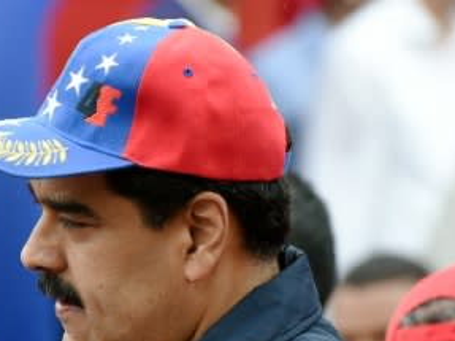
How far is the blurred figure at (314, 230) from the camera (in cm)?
822.7
